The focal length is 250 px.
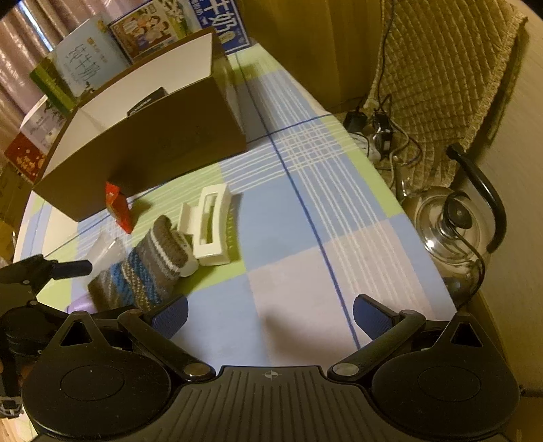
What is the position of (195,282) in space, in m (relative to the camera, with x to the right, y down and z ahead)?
(-0.080, 0.050, 0.254)

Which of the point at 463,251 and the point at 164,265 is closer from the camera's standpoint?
the point at 164,265

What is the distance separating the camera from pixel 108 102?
401mm

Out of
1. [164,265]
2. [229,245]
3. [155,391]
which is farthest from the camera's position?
[229,245]

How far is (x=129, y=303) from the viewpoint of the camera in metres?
0.23

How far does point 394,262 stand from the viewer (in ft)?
0.69

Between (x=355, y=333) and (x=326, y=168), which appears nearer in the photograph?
(x=355, y=333)

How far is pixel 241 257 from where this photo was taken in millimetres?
253

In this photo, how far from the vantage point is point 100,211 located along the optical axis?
1.172ft

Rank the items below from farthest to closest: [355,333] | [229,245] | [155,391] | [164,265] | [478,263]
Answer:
[478,263]
[229,245]
[164,265]
[355,333]
[155,391]

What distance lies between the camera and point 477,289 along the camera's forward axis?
0.32 m

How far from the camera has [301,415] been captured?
0.04 m

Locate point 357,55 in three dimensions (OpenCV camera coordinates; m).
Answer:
(0.293, -0.615, 0.677)

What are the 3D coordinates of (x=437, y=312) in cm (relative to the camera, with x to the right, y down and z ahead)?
(14.5, 6.8, 18.1)

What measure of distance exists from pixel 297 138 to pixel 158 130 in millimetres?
173

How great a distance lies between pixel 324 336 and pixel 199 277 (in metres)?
0.14

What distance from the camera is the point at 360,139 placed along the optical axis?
25.10 inches

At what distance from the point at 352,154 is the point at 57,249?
1.723 ft

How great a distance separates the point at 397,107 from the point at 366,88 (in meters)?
0.21

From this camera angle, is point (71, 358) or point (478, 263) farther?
point (478, 263)

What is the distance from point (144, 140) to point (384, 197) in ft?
0.93

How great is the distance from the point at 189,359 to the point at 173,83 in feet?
1.70

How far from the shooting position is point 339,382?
52 mm
